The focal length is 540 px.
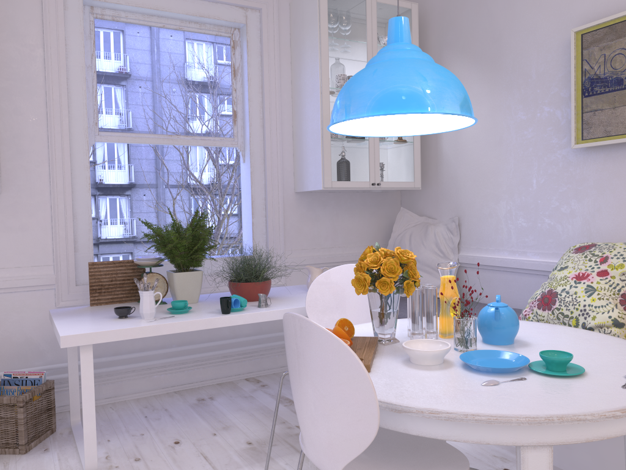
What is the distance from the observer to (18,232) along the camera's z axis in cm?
300

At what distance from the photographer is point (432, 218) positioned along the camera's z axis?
398 cm

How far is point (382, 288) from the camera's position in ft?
5.89

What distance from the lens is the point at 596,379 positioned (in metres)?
1.45

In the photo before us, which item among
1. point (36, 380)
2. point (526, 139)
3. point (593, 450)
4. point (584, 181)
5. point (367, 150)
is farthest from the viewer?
point (367, 150)

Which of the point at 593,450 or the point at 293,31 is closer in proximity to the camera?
the point at 593,450

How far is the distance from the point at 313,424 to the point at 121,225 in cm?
564

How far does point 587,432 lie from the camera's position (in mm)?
1238

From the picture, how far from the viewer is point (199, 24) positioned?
3.60 m

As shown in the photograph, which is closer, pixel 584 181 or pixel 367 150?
pixel 584 181

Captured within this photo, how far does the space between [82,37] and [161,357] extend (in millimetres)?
1977

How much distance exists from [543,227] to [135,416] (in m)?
2.54

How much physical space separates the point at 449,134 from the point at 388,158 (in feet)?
1.55

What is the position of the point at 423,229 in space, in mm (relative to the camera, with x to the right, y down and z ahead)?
(803, -42, 3922)

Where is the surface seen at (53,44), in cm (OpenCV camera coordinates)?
(-146, -107, 305)

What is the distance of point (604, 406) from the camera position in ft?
4.11

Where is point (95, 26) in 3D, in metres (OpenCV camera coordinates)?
(-1.33, -1.27, 3.30)

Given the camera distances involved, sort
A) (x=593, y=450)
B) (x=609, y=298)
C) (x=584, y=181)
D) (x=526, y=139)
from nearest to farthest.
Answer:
1. (x=593, y=450)
2. (x=609, y=298)
3. (x=584, y=181)
4. (x=526, y=139)

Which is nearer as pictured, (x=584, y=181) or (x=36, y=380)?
(x=36, y=380)

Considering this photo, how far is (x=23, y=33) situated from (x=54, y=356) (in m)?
1.81

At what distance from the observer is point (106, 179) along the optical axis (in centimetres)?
636

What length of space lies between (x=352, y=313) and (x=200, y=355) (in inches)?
52.3

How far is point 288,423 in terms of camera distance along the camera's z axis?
2.82 meters
